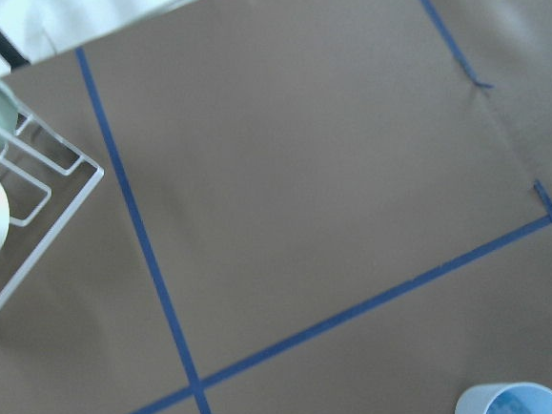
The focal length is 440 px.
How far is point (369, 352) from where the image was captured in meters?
0.43

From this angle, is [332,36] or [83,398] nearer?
[83,398]

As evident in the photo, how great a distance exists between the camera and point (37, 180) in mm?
463

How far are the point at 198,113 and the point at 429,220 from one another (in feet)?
0.91

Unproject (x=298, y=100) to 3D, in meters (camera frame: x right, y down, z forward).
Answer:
(0.026, -0.120, 0.502)

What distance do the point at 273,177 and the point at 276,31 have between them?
18.2cm

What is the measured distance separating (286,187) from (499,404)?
288 mm

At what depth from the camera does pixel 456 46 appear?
0.52 meters

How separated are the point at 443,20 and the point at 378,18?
3.05 inches

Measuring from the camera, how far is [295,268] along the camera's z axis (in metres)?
0.45

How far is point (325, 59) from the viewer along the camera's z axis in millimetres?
515

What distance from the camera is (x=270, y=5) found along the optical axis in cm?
53.3

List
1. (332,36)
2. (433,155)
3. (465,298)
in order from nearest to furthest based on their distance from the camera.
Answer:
(465,298), (433,155), (332,36)

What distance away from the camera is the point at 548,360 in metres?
0.43

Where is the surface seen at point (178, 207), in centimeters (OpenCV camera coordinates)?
(-10.3, 0.1, 46.9)

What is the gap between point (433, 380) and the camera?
16.69 inches

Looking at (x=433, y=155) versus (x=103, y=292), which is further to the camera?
(x=433, y=155)

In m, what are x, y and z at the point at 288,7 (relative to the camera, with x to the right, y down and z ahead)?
(0.015, -0.240, 0.533)

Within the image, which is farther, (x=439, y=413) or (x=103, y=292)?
(x=103, y=292)

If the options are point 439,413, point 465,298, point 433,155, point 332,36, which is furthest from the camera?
point 332,36

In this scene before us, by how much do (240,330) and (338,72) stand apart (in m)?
0.31

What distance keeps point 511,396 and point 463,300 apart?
0.09 meters

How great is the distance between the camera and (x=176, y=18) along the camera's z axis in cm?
52.8
